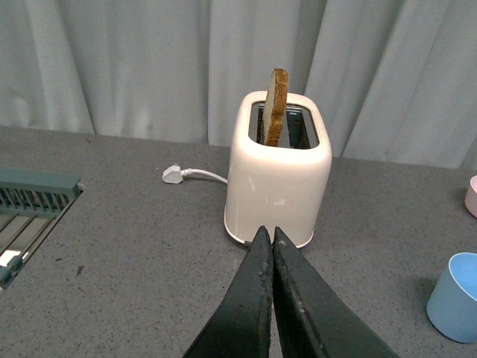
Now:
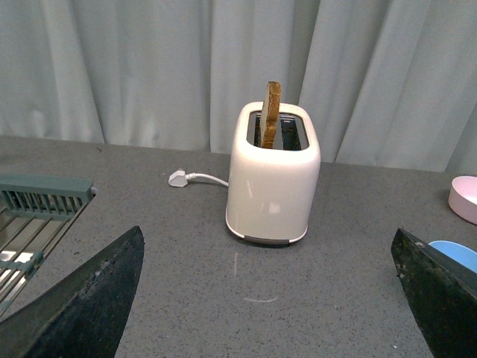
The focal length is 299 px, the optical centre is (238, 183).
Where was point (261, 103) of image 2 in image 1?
[264, 92]
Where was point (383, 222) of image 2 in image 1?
[395, 225]
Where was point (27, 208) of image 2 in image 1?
[9, 204]
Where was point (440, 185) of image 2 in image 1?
[455, 183]
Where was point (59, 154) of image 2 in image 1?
[44, 145]
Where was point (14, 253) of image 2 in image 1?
out of view
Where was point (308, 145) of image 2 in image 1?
[317, 143]
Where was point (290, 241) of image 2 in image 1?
[295, 247]
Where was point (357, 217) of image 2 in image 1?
[367, 219]
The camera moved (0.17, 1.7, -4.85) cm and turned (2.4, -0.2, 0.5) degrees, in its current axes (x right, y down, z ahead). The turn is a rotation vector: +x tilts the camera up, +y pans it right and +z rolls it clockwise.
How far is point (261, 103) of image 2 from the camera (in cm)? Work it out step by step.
Same point in image 1: (264, 92)
Lens distortion: small
Without the rotation = (264, 92) rotated by (-2.4, 0.2, -0.5) degrees = (264, 105)
Shift in x = 264 - 261 = 3 px, too small to triangulate
Depth by eye ~ 54.5 cm
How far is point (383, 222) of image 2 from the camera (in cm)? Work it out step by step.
Same point in image 1: (395, 225)
Lens distortion: small
Without the rotation = (395, 225) rotated by (-2.4, 0.2, -0.5) degrees = (398, 237)
Shift in x = 398 - 383 = 15 px
Pixels from centre = 398 - 238 = 160 px
Depth = (focal length * move right - pixels from centre * move ahead) / shift = (299 * 0.17 - 160 * (-4.85)) / 15 = (50.83 - (-776)) / 15 = 826.83 / 15 = 55.1 cm
